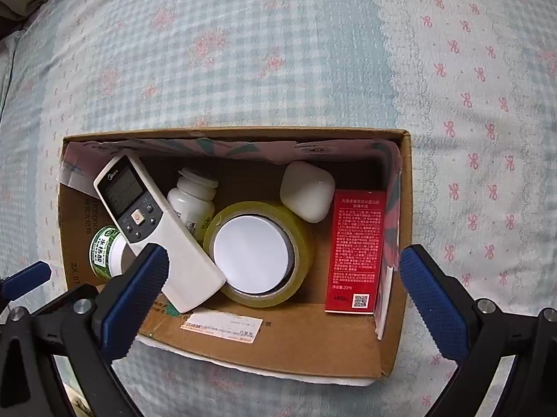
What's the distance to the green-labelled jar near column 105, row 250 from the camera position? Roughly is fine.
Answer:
Looks like 23 cm.
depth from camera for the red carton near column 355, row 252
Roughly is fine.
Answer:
I'd say 20 cm.
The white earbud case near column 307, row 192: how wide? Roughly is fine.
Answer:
I'd say 4 cm.
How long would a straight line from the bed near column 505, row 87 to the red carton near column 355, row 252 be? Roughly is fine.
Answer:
It's about 24 cm.
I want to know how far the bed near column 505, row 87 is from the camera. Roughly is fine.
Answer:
It's roughly 21 cm from the lens.
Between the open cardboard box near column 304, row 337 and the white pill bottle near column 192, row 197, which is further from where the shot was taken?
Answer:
The white pill bottle is the farther one.
